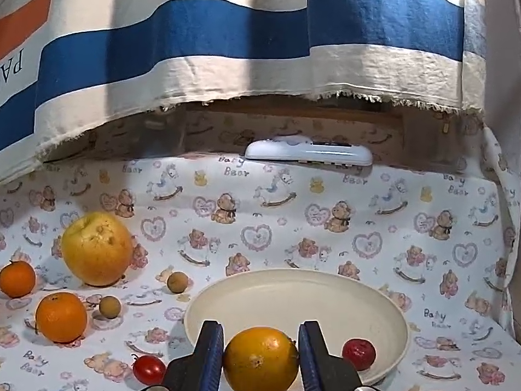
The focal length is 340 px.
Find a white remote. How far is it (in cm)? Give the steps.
Location: (304, 149)
Edges: (248, 145), (371, 153)
Span in the image = √((371 - 248)² + (153 - 145)²) = 123 px
True span ≈ 13.5 cm
Distance = focal length · true span / span in the image = 340 · 13.5 / 123 = 37.3 cm
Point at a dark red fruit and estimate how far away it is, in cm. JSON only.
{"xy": [359, 352], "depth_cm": 24.0}
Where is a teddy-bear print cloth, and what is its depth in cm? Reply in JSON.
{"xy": [377, 226], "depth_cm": 37.6}
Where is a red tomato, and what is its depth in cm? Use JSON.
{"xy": [149, 369], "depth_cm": 22.2}
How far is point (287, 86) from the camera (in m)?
0.381
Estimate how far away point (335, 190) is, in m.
0.363
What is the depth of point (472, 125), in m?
0.358
